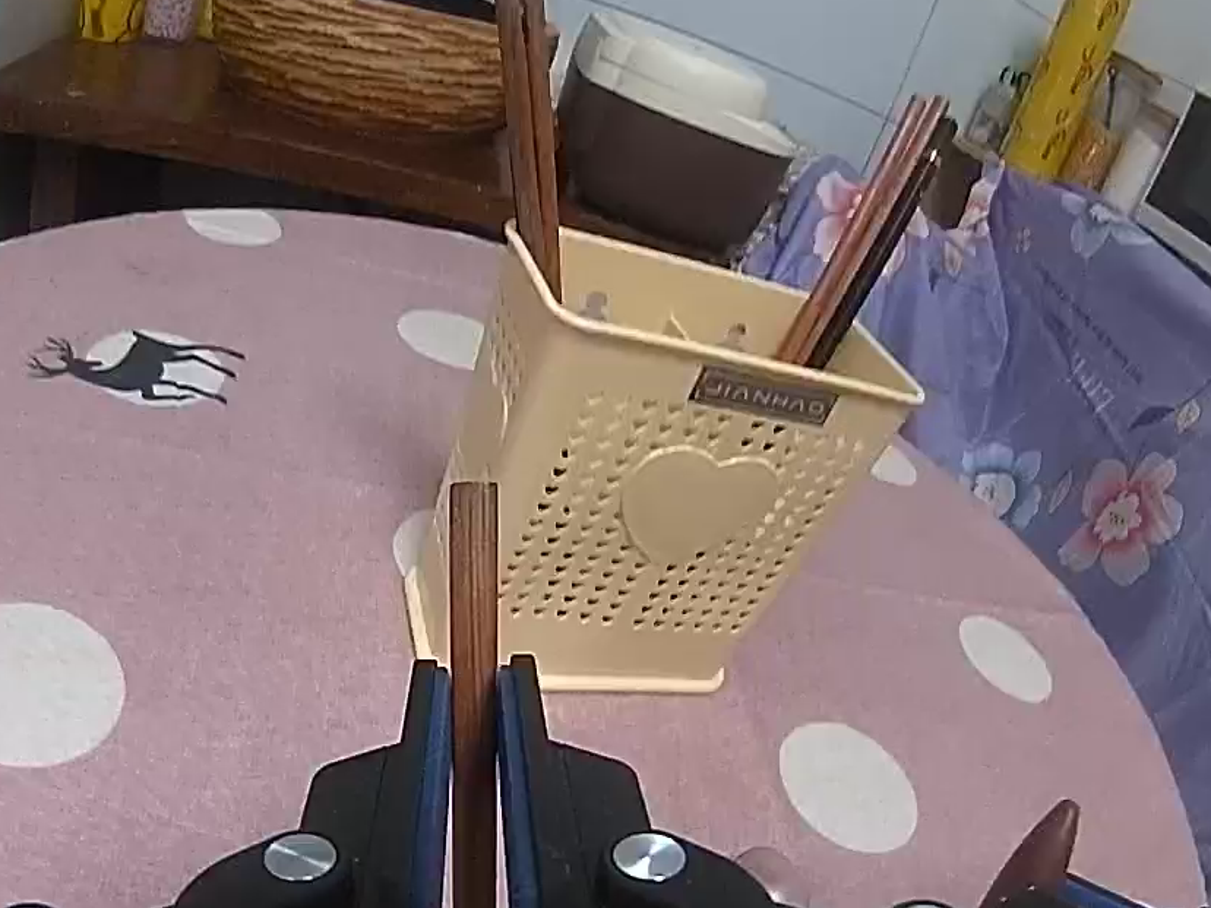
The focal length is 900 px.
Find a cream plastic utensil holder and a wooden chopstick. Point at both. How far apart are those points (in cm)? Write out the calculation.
Cream plastic utensil holder: at (663, 468), depth ≈ 27.3 cm
Wooden chopstick: at (476, 679), depth ≈ 12.1 cm
Offset in the image plane ≈ 6.4 cm
Depth offset = 27.3 - 12.1 = 15.2 cm
Distance = √(offset in the image plane² + depth offset²) = √(6.4² + 15.2²) = 16.5 cm
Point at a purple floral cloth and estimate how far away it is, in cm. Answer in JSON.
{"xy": [1142, 500], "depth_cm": 75.8}
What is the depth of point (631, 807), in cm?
9.1
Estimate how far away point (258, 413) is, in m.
0.427
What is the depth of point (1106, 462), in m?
0.828
